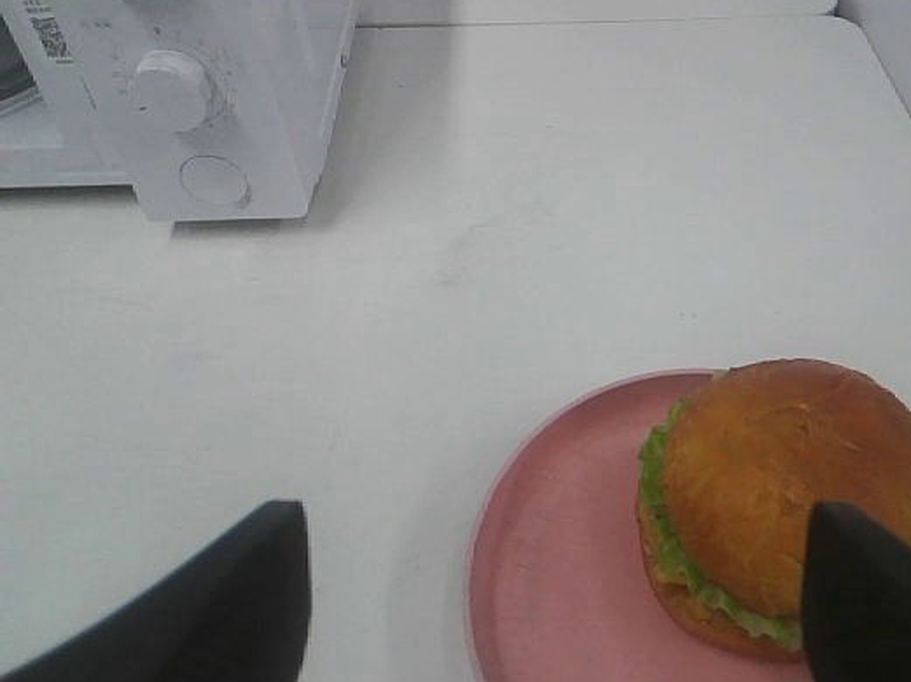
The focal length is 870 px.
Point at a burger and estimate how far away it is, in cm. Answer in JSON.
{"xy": [787, 499], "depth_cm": 29.2}
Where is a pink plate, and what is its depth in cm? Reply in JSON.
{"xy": [560, 649], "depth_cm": 35.3}
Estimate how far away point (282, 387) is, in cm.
45.4
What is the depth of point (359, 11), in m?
0.706
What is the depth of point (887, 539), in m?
0.106
